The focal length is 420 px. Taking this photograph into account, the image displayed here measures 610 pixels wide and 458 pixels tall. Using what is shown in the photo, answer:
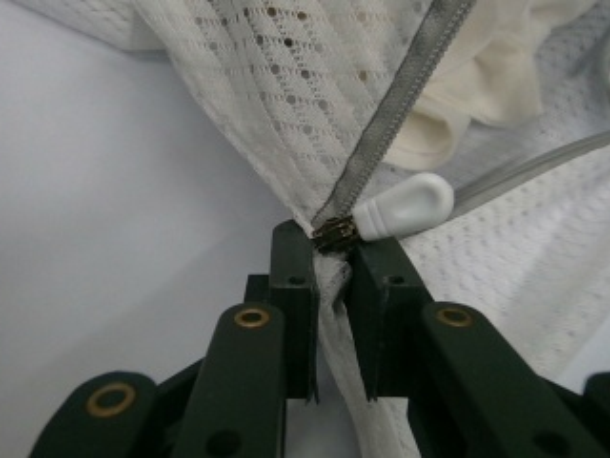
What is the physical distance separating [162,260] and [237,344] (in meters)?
0.066

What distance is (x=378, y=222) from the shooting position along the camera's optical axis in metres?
0.094

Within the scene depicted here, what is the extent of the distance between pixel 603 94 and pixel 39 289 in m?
0.219

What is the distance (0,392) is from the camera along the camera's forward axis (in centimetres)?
9.8

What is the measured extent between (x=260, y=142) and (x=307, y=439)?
7.2 centimetres

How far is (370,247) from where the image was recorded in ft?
0.299

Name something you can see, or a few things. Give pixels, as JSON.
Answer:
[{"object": "mesh", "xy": [300, 86]}]

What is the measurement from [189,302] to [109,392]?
0.198 ft

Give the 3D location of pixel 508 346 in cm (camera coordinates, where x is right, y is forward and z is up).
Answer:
(3.0, 6.3, -1.7)

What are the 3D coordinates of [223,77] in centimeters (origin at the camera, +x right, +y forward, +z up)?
(-2.2, 10.9, 4.0)

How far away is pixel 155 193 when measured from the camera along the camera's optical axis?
131 millimetres

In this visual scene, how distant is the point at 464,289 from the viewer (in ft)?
0.360

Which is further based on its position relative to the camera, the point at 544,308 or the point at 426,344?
the point at 544,308

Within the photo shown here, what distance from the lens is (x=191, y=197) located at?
0.434 feet

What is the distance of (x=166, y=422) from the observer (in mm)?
59

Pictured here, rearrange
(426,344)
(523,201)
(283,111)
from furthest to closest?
(523,201)
(283,111)
(426,344)

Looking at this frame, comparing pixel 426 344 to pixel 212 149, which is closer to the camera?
pixel 426 344

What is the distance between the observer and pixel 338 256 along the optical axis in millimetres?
95
